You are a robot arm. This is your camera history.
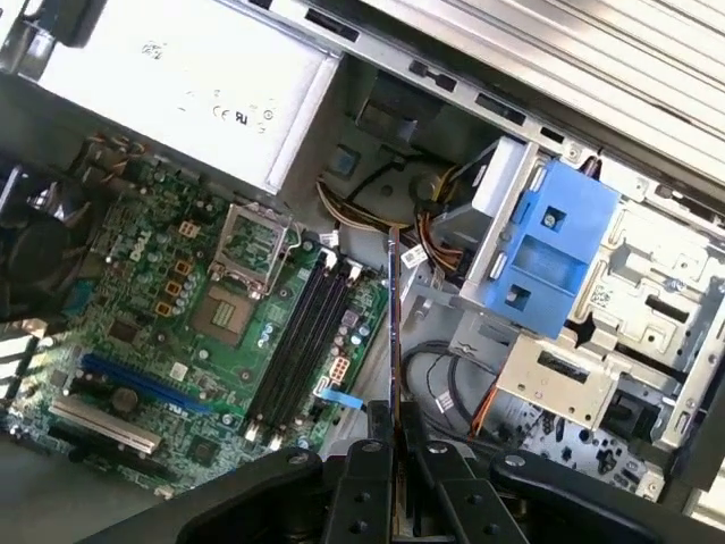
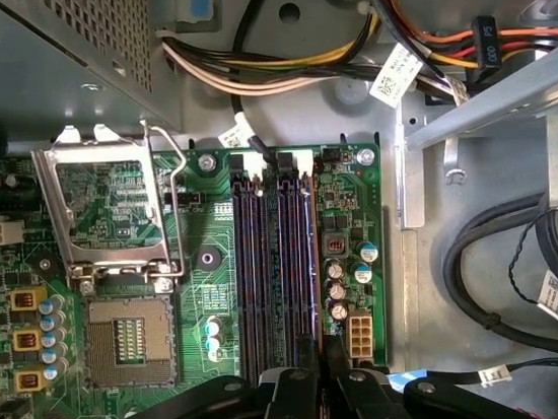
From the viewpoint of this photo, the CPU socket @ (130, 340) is 0.183 m away.
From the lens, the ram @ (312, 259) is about 0.174 m away.
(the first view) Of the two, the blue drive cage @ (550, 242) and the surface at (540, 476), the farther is the blue drive cage @ (550, 242).
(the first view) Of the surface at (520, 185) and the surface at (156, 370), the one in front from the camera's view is the surface at (520, 185).
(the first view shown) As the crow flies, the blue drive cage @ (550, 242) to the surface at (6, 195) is 0.267 m.
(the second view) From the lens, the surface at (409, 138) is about 0.178 m away.
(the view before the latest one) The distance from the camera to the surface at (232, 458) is 0.368 m.
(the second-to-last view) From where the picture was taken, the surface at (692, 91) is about 0.219 m away.
